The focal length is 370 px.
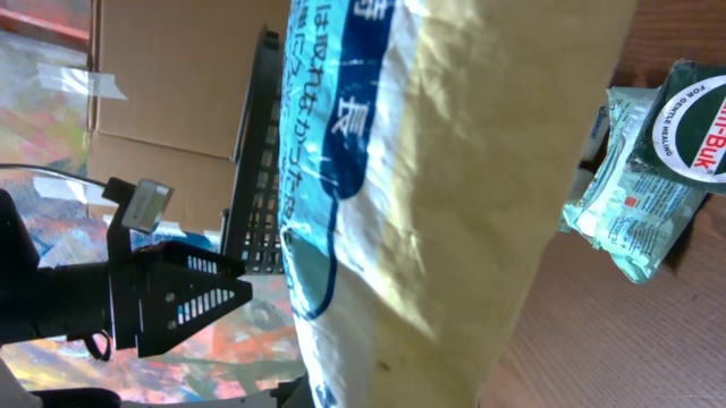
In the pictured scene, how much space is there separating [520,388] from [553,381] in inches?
1.52

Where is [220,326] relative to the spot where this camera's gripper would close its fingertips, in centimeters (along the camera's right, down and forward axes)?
(-40.8, 33.0, 98.0)

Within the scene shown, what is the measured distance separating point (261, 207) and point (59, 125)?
0.585 meters

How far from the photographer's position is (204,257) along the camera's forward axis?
37.6 centimetres

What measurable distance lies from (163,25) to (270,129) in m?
0.462

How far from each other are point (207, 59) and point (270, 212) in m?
0.446

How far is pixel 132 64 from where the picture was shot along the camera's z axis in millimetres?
785

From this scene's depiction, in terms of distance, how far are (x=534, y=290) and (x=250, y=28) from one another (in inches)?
30.52

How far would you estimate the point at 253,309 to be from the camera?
3.525ft

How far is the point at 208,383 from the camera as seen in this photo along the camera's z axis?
1.148 metres

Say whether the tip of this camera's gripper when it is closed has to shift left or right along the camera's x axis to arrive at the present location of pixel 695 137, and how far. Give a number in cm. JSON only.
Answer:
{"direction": "right", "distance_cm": 17.8}

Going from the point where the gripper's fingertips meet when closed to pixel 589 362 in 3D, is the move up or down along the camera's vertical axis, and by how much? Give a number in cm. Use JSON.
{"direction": "down", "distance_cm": 8.1}

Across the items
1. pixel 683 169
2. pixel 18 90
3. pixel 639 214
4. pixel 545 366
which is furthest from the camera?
pixel 18 90

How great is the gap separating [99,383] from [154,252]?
3.488 feet

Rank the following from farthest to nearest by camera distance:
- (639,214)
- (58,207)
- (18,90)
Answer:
1. (58,207)
2. (18,90)
3. (639,214)

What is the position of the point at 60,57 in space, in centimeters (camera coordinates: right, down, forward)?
(-62.6, -30.5, 76.3)

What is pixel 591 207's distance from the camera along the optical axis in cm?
24.2

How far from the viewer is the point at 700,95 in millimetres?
192

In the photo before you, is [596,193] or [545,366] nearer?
[596,193]

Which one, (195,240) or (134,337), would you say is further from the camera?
(195,240)

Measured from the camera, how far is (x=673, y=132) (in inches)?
7.84

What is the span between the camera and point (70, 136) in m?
0.815

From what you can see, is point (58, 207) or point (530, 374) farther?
point (58, 207)

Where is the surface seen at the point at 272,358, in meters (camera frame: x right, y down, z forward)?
(-0.275, 0.494, 1.159)

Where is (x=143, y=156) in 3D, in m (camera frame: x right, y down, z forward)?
(-0.507, -0.107, 0.858)

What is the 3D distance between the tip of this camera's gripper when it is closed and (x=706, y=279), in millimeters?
230

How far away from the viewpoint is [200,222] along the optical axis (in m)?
0.950
